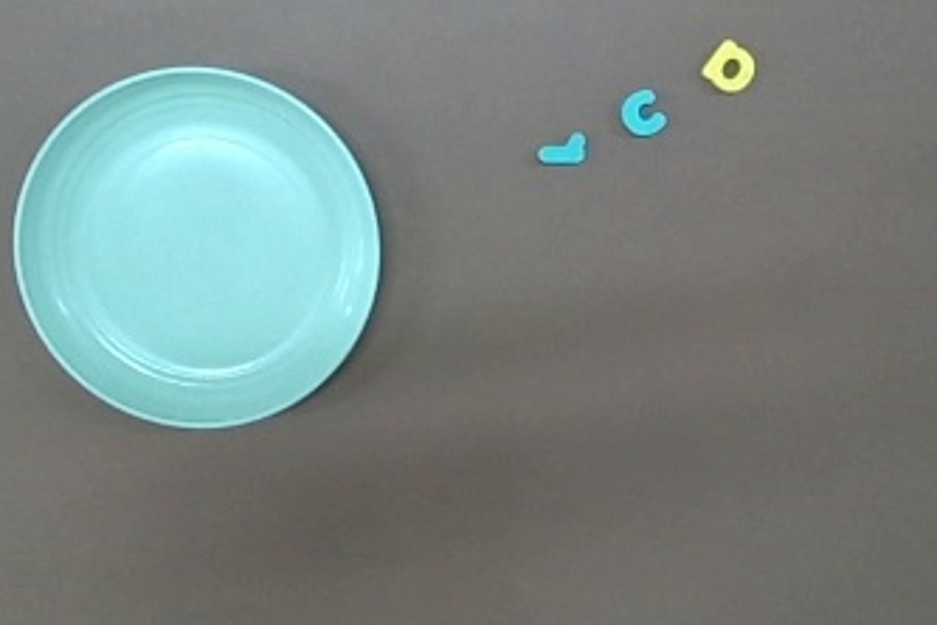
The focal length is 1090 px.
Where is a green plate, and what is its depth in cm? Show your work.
Location: (198, 246)
Edges: (12, 247), (381, 247)
Span in pixels = 381 - 12 = 369 px
Actual span ~ 20.1 cm
Depth = focal length * actual span / span in pixels = 1090 * 20.1 / 369 = 59.4 cm
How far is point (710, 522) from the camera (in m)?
0.643
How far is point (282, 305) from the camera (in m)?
0.613
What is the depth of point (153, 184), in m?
0.603
